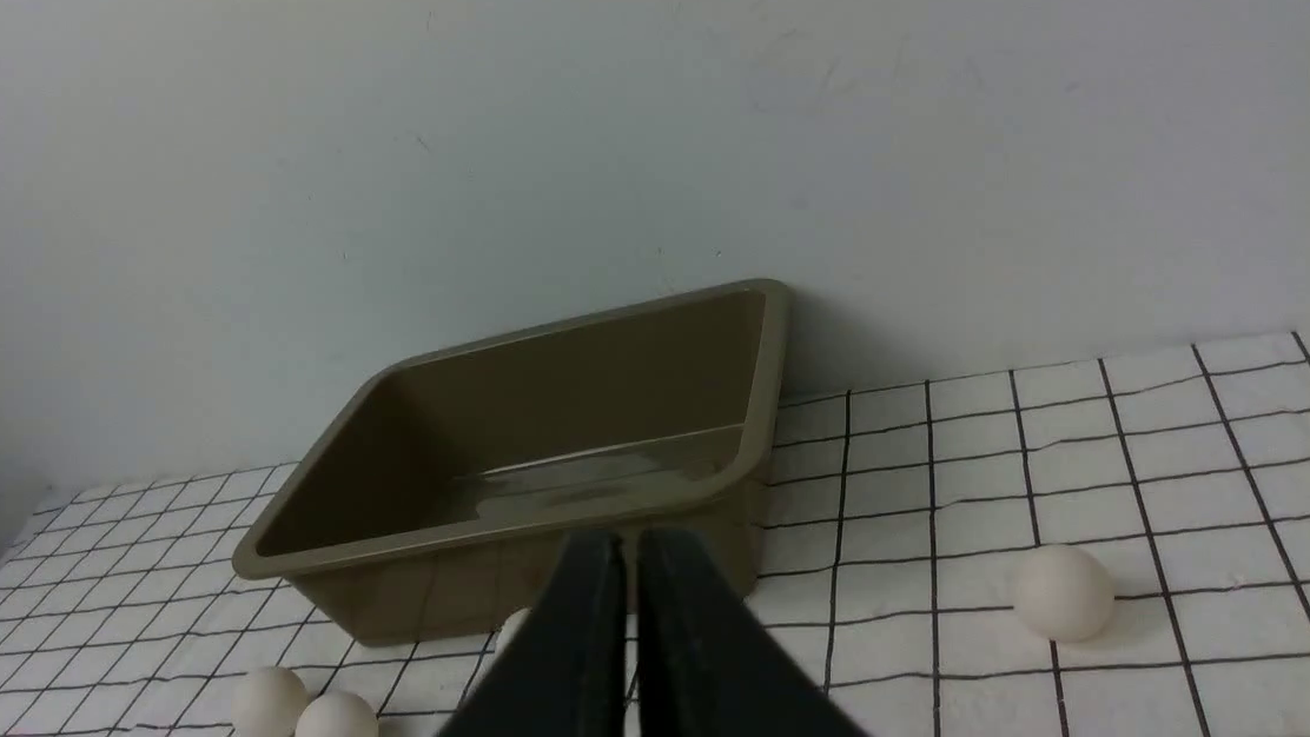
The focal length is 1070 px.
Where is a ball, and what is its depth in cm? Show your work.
Pixel: (1065, 588)
Edges: (1063, 545), (1063, 641)
Span in the image = 641 − 545 = 96 px
Actual span ≈ 3.9 cm
Distance = focal length × actual span ÷ span in the image = 1070 × 3.9 ÷ 96 = 43.5 cm
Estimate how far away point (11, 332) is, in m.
0.936
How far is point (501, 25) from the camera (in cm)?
63.7
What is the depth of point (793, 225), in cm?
64.5
